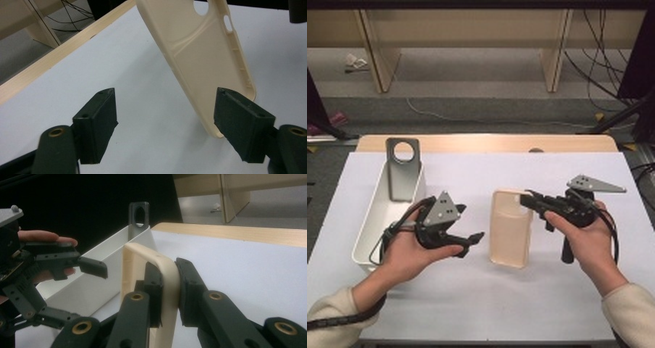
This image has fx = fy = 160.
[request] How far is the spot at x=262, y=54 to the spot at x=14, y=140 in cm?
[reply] 44.0 centimetres
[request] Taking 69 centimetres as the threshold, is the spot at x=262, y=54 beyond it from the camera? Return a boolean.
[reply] false
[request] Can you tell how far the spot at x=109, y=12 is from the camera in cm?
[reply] 53.1 centimetres
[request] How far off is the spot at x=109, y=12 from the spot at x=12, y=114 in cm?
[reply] 41.0 centimetres
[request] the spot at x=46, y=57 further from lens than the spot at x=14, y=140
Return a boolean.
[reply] true
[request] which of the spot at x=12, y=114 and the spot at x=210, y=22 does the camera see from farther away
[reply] the spot at x=12, y=114
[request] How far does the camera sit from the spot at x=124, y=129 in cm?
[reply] 22.4 centimetres
